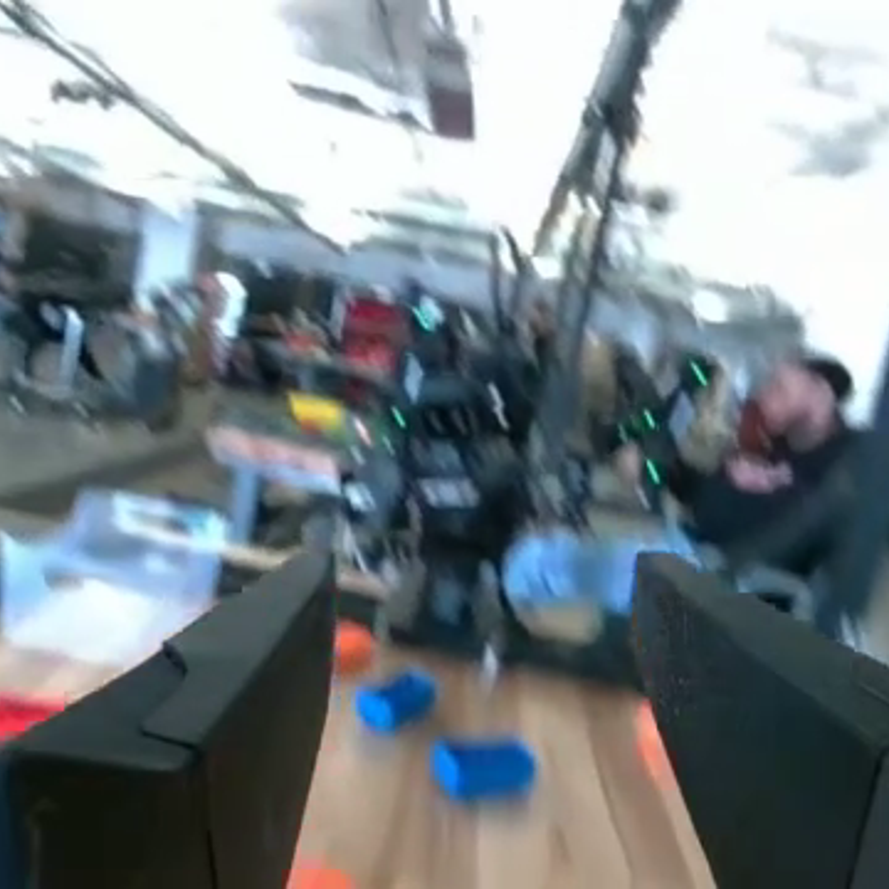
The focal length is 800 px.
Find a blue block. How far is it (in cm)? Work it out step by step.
Pixel: (482, 766)
Opposite edges: (433, 771), (534, 767)
Size in the image = sqrt((534 - 433)^2 + (771 - 767)^2) = 101 px
Physical size ≈ 6.9 cm
Distance from the camera = focal length * physical size / size in the image = 800 * 6.9 / 101 = 54.7 cm
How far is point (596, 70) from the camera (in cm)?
406.1
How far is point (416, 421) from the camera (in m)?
0.63
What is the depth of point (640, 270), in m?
4.24
